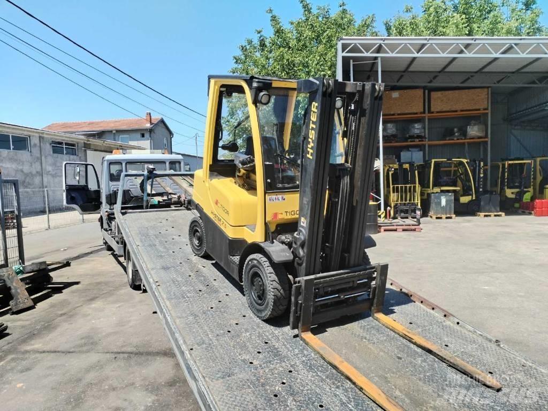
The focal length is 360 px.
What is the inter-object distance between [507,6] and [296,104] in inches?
1523

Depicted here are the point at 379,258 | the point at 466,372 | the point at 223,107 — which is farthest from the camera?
the point at 379,258

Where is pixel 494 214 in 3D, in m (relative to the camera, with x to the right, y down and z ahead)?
(9.09, 0.36, 14.84)

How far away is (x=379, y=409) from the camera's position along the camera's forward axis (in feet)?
7.46

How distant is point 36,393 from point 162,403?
1283 millimetres

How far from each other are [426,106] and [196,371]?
17867mm

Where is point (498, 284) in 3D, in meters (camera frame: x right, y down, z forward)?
(4.00, 1.41, 6.43)

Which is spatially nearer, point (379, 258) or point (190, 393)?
point (190, 393)

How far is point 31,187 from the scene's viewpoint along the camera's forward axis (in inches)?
778

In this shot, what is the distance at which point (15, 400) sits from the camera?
3.37 metres

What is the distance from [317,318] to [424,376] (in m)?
0.96

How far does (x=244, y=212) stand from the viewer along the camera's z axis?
3879 millimetres

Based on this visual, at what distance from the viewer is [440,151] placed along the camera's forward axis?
18578 millimetres

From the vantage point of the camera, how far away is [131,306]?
5770 millimetres

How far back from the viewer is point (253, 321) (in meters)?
3.44

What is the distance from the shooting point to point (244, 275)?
368cm

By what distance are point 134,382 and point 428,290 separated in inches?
188

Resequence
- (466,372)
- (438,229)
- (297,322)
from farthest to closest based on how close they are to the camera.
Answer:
(438,229)
(297,322)
(466,372)

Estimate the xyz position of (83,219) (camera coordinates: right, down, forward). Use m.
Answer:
(-9.07, 0.65, 17.14)

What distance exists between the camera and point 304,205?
10.7 ft

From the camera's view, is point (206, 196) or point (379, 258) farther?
point (379, 258)

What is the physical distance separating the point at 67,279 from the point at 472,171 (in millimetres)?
15838

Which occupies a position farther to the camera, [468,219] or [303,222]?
[468,219]
